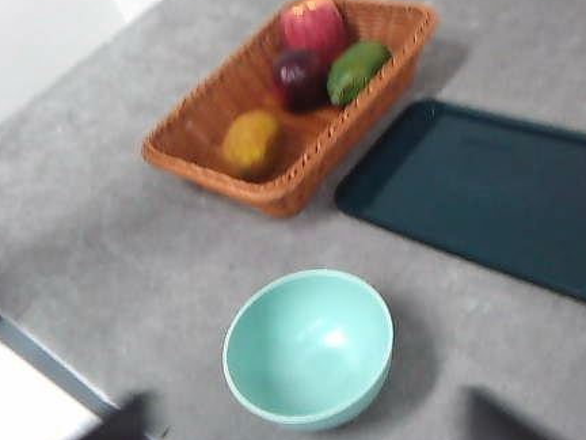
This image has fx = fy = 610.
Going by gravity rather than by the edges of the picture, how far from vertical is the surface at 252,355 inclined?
About 35°
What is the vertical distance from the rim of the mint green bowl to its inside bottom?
About 5 centimetres
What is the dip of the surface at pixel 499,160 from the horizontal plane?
About 1°
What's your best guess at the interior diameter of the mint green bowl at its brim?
About 11 centimetres
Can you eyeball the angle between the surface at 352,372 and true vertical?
About 81°
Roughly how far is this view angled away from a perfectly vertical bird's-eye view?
About 46°
